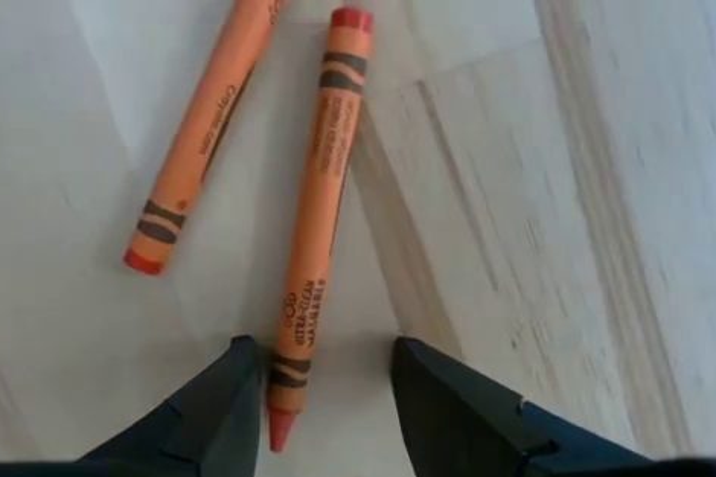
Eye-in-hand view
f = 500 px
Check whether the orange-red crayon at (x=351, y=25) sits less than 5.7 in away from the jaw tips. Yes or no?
yes

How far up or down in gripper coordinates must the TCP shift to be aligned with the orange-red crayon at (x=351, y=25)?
2.6 in up

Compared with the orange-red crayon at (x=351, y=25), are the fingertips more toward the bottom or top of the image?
bottom

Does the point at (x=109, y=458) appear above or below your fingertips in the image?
below

